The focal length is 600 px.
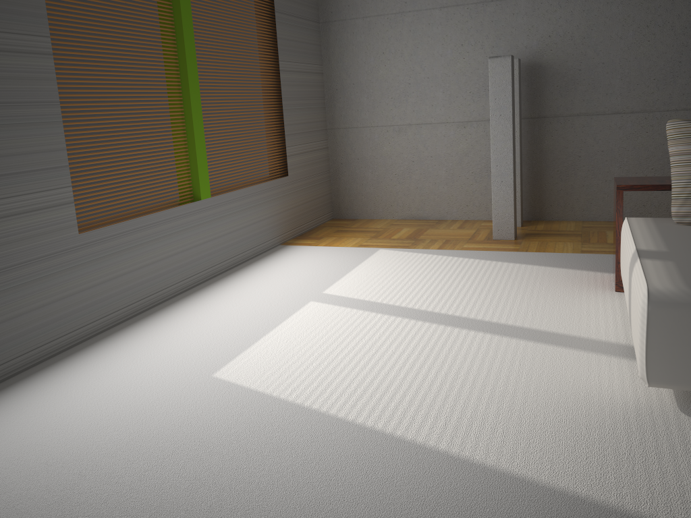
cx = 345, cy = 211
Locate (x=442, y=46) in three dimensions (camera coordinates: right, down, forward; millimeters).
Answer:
(1045, -1775, 6436)

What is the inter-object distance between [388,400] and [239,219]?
297 cm

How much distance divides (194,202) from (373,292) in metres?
1.60

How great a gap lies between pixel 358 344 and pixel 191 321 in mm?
1229

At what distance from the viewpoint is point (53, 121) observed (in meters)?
3.47

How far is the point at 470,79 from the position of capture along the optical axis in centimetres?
639

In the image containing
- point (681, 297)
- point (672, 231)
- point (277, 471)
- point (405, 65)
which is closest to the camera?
point (277, 471)

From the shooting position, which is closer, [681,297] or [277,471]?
[277,471]

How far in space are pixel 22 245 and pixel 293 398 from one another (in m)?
1.75

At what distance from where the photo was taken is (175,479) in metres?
2.22

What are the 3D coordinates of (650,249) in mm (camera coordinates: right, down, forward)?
(1526, 193, 2982)

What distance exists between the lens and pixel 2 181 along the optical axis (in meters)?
3.17

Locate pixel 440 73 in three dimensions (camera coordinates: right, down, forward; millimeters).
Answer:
(1039, -1503, 6490)

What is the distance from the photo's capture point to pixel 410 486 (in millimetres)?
2082

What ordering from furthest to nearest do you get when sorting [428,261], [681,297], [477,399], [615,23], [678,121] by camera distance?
[615,23]
[428,261]
[678,121]
[477,399]
[681,297]

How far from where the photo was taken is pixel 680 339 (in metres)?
2.38

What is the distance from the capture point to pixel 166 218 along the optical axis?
4403 millimetres

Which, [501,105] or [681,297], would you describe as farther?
[501,105]

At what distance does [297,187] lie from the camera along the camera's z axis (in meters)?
6.40

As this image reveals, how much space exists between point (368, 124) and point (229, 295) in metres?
3.15

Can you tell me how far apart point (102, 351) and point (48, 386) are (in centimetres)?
44

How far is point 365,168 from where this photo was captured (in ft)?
23.0

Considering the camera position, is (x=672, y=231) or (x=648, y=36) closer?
(x=672, y=231)
